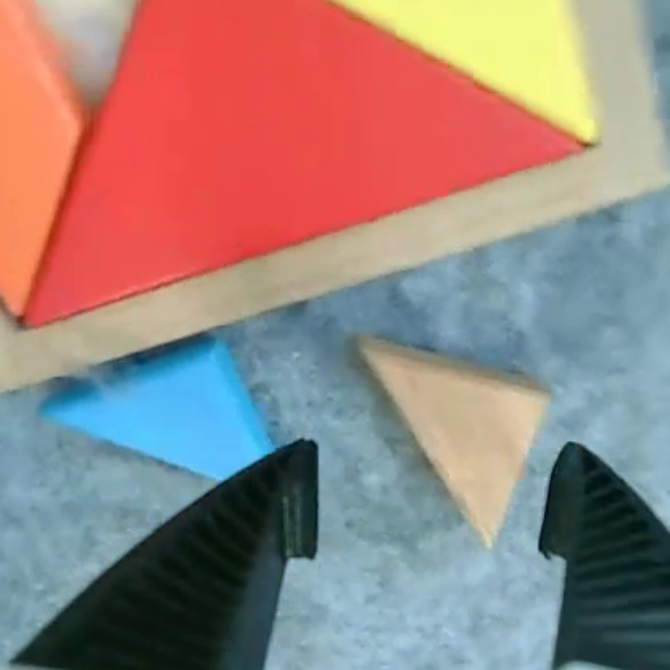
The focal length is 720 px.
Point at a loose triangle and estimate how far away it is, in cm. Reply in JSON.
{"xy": [464, 424], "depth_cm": 12.8}
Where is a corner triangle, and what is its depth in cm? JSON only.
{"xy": [168, 406], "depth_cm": 12.4}
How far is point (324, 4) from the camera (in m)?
0.103
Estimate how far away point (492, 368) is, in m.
0.134
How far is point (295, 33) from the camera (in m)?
0.104
